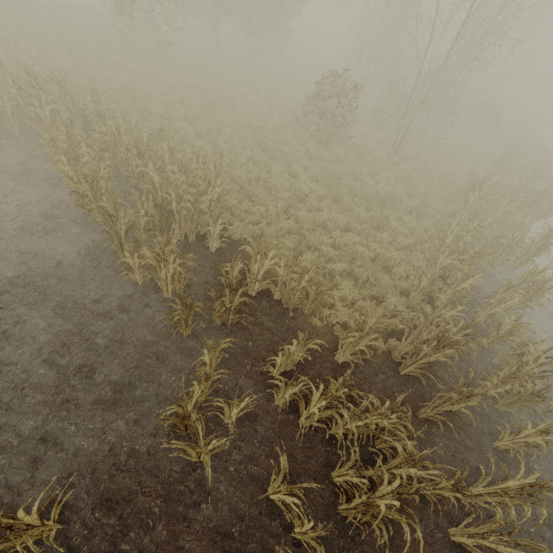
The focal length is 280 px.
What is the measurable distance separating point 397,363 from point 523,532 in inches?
140

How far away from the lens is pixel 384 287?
808 cm

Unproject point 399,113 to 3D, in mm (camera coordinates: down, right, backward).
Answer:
(-10852, 8203, -18422)

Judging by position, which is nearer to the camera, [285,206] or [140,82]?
[285,206]

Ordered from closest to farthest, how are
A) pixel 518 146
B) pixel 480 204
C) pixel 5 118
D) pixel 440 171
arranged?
pixel 5 118 → pixel 480 204 → pixel 440 171 → pixel 518 146

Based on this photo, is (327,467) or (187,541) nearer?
(187,541)

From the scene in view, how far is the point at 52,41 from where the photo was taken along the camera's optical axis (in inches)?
550

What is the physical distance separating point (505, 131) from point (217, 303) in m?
27.7

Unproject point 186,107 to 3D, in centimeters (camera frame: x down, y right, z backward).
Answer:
(-851, -455, -1392)

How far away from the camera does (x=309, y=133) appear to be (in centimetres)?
1412

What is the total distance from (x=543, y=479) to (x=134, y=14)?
73.3 ft

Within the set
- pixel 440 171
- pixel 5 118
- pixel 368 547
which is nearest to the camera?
pixel 368 547

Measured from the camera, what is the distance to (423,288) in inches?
315

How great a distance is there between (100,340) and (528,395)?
9.34 metres

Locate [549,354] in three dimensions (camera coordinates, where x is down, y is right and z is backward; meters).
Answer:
(2.43, 8.48, -8.58)

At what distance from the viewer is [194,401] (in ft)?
15.0

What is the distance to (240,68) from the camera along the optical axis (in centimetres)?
1845

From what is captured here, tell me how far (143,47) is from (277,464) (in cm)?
2259

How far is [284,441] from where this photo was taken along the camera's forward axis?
5.25 meters

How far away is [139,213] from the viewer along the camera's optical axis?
6785 mm

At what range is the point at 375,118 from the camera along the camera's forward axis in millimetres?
19219

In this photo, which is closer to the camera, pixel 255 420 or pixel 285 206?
pixel 255 420

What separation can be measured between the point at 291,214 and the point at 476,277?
5896mm
